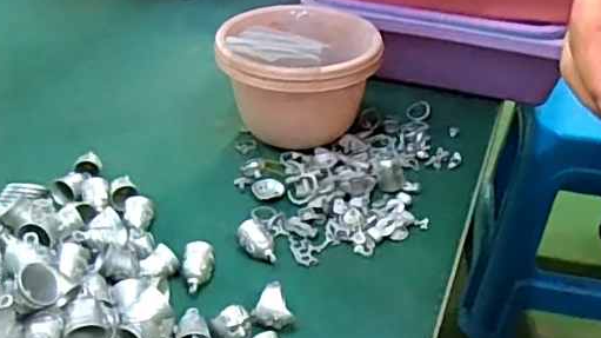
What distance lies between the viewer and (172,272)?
0.497 meters

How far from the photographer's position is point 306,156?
61.7 centimetres

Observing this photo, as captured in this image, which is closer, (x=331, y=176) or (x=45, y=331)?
(x=45, y=331)

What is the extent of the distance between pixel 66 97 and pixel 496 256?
885 mm

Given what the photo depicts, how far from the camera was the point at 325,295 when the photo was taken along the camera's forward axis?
1.577ft

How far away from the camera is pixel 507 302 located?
1276 mm

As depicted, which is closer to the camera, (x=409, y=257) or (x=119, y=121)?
(x=409, y=257)

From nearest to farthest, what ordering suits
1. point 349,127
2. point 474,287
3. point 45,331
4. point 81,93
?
1. point 45,331
2. point 349,127
3. point 81,93
4. point 474,287

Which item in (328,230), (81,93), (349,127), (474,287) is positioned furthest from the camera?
(474,287)

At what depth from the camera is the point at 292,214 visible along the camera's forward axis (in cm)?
55.8

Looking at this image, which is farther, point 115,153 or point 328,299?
point 115,153

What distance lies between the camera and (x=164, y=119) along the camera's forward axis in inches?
27.32

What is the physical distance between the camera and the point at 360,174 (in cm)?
57.7

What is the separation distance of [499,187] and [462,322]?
0.921 ft

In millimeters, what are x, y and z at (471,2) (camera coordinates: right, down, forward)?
(166, -161, 647)

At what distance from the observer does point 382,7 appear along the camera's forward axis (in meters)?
0.674

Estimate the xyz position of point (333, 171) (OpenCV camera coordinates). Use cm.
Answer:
(2.9, 0.2, 58.9)

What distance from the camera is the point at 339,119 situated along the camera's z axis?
608mm

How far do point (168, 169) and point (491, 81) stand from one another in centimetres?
32.4

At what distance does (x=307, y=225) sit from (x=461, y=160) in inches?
6.61

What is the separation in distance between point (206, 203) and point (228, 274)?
0.089 meters

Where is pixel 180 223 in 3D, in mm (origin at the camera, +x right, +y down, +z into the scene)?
(-99, 45, 555)

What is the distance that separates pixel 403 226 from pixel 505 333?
2.751 feet
